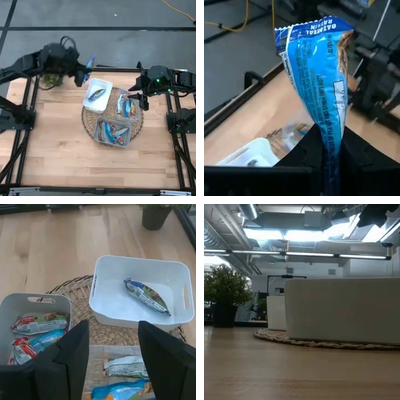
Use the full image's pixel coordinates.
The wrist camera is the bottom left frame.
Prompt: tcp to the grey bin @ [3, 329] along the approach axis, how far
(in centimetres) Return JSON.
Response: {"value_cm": 21.1}

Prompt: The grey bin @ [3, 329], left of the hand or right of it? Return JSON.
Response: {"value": "left"}

